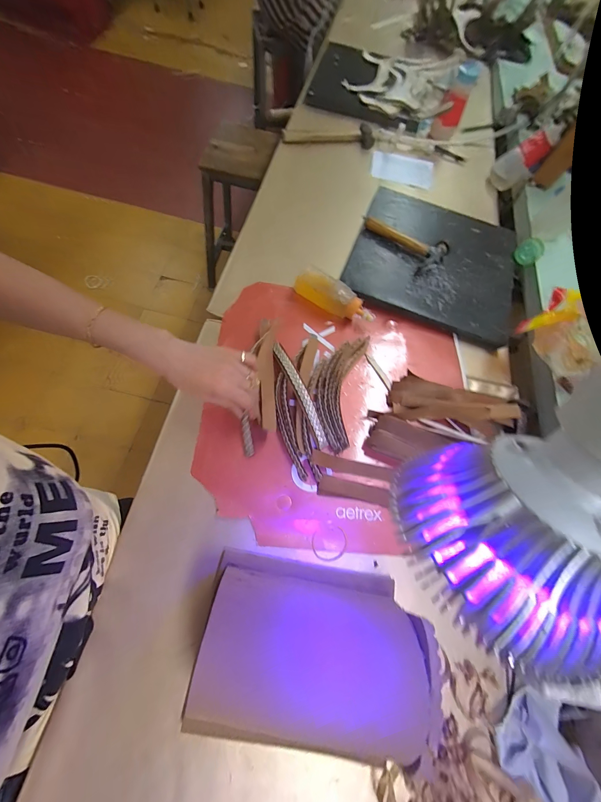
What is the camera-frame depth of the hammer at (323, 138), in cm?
70.8
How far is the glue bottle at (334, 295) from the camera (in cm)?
50.1
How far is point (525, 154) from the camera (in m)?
0.648
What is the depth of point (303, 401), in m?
0.425
